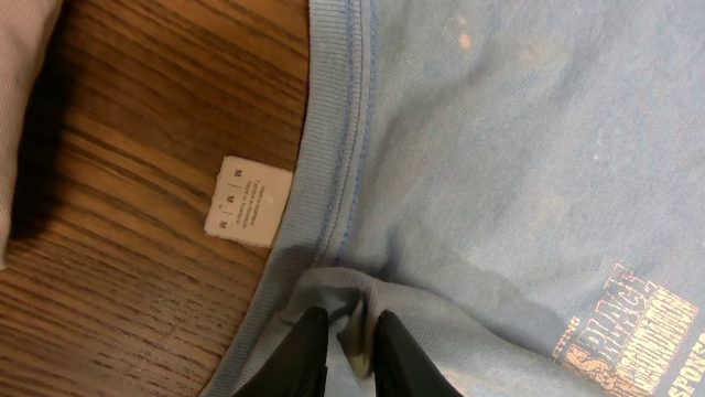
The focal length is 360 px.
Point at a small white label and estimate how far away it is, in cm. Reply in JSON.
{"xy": [253, 185], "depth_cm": 11.8}
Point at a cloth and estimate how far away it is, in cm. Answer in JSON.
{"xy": [28, 39], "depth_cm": 8.4}
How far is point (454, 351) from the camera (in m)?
0.132
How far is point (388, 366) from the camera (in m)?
0.079
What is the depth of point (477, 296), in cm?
13.4
